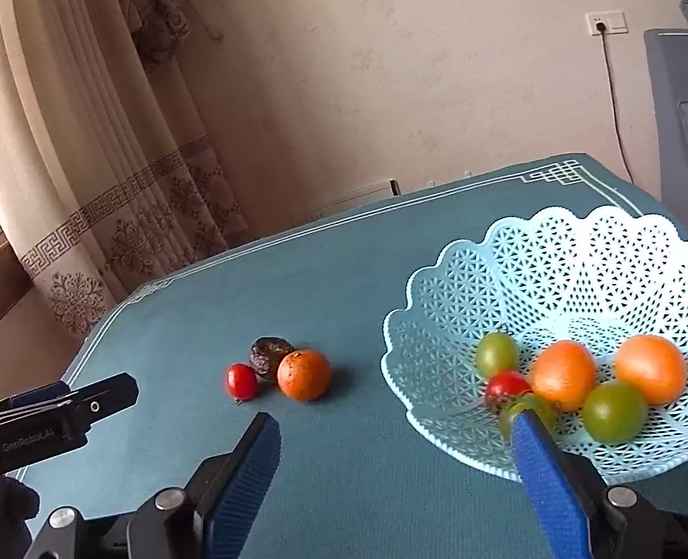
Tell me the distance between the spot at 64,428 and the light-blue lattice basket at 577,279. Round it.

32 cm

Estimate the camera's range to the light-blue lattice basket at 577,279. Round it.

26 cm

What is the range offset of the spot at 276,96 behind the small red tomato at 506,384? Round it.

116 cm

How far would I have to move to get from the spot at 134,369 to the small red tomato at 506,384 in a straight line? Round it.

41 cm

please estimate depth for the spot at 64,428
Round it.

13 cm

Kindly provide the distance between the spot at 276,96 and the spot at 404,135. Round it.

49 cm

